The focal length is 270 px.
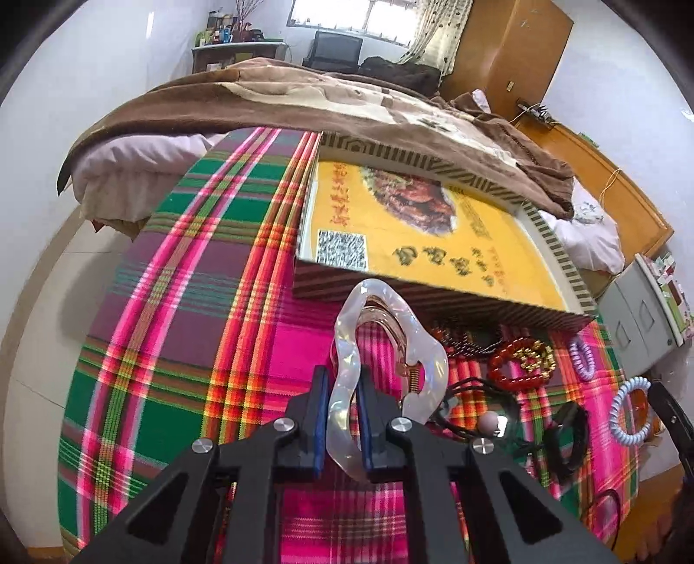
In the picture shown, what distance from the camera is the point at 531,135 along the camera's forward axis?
1305 mm

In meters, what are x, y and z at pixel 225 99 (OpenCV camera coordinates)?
(-0.285, -0.490, 0.451)

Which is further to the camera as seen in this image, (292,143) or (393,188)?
(292,143)

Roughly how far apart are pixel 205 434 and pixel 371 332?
0.380ft

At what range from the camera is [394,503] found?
0.356ft

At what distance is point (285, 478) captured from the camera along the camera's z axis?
0.212 feet

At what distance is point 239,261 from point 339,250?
0.248 feet

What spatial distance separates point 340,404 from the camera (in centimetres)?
9.9

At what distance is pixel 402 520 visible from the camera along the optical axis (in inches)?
4.06

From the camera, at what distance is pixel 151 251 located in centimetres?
16.5

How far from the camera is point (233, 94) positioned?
467 millimetres

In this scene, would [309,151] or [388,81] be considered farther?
[388,81]

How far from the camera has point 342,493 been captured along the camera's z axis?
108mm

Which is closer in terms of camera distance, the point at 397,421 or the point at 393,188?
the point at 397,421

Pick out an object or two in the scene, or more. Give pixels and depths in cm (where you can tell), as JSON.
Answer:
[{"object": "dark bead string", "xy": [468, 343]}, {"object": "yellow-lined striped box", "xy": [433, 243], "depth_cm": 23.4}]

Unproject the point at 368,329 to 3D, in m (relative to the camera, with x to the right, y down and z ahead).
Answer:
(0.016, 0.016, 0.170)

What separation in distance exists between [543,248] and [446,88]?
7.966 feet

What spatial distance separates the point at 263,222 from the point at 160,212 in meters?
0.10
